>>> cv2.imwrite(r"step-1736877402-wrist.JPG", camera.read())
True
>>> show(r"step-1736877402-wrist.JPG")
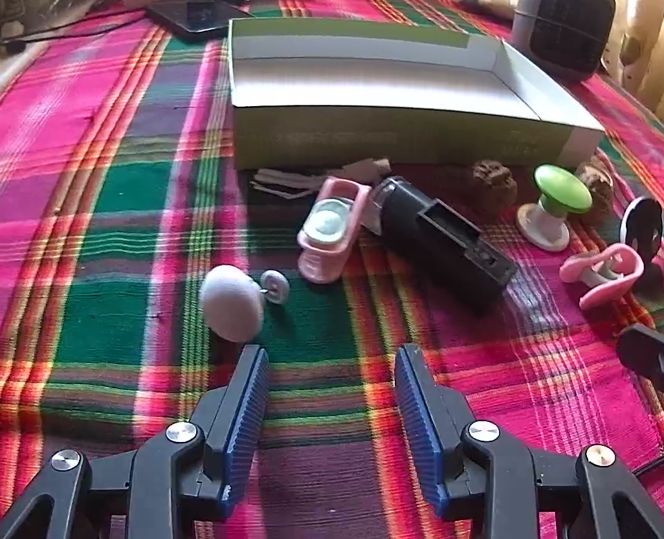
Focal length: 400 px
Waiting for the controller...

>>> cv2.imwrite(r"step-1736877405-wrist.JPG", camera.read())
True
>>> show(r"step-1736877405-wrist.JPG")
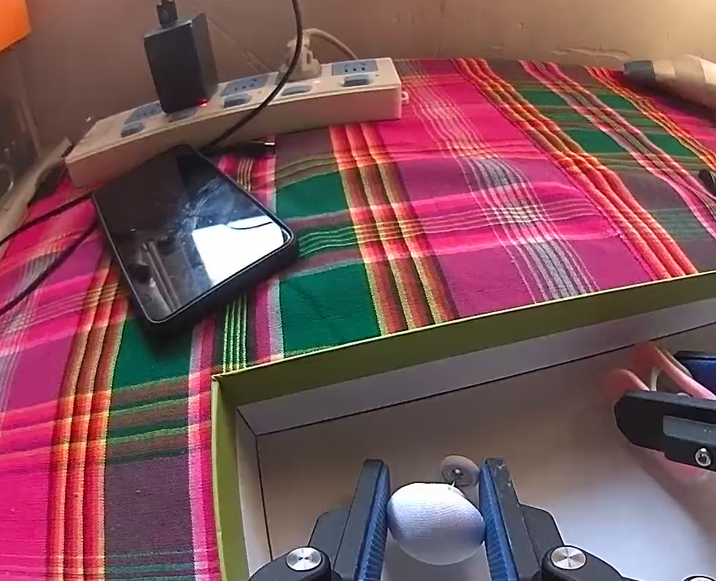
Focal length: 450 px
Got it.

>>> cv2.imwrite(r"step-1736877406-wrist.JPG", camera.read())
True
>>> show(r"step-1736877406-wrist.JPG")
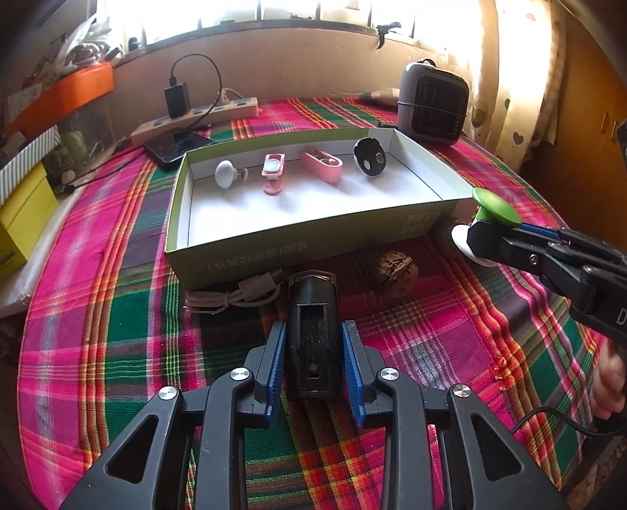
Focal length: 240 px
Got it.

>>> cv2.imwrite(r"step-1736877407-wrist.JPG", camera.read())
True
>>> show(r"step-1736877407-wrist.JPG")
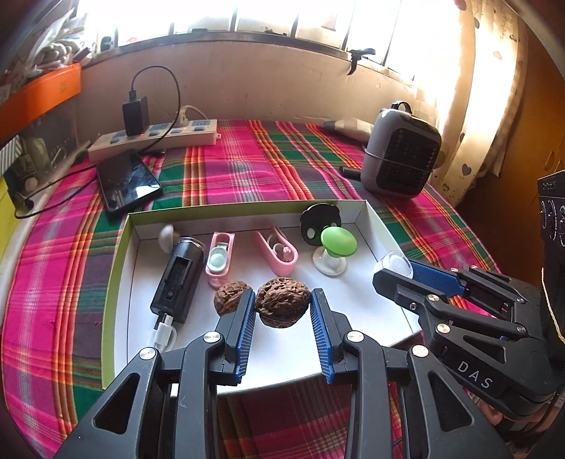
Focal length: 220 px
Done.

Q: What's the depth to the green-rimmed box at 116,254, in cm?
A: About 12.9cm
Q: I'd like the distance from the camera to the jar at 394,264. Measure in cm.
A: About 14.2cm
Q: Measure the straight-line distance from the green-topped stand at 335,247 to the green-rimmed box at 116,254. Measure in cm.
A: About 17.5cm
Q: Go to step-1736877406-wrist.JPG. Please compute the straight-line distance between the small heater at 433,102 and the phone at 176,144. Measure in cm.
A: About 38.0cm
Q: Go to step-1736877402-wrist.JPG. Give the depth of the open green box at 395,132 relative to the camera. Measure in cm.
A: About 19.0cm
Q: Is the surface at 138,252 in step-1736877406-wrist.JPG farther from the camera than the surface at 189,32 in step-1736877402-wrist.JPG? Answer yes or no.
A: No
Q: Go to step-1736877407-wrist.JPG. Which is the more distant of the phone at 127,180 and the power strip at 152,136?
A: The power strip
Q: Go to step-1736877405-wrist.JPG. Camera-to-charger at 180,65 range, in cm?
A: About 26.9cm
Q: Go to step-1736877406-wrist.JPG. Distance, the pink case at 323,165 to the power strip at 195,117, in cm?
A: About 30.4cm
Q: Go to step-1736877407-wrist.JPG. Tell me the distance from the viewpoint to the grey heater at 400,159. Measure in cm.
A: About 25.6cm
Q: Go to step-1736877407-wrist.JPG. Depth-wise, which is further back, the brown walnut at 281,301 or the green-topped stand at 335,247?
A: The green-topped stand
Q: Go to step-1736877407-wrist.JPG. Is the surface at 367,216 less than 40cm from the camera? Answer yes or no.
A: Yes
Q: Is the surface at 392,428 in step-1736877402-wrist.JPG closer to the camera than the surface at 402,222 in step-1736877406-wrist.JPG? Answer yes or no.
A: Yes
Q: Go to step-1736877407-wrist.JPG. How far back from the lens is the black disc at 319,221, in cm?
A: About 20.5cm
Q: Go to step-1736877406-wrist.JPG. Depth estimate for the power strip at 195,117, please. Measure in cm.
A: About 33.3cm
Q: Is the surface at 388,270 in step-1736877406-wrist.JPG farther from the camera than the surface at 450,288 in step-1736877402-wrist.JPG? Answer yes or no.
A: No
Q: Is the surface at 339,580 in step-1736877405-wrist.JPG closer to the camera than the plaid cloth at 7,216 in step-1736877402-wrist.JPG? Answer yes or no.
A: Yes
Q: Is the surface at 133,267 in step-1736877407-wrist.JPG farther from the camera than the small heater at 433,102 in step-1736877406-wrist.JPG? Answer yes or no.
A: No
